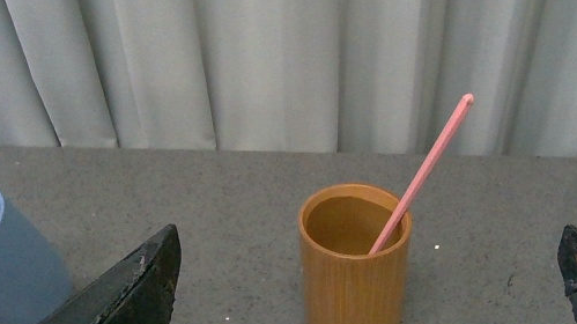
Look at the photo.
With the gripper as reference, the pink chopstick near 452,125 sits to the right.
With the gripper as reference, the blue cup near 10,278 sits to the left.
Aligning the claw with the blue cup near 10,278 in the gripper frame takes 234 mm left and 186 mm down.
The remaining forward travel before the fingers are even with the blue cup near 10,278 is 156 mm.
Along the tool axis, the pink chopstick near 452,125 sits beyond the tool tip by 181 mm.
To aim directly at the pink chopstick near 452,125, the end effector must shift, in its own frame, down.
